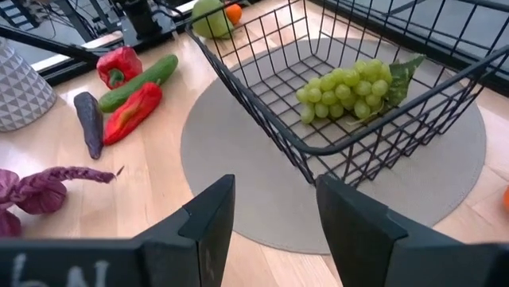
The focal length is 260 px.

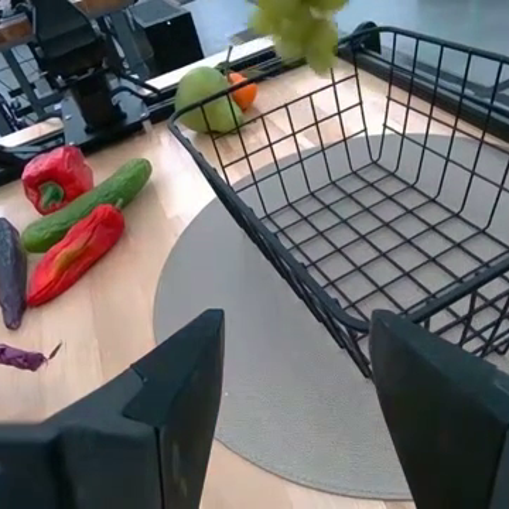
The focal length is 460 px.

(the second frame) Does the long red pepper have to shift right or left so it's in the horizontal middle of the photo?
Right.

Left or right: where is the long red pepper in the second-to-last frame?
Left.

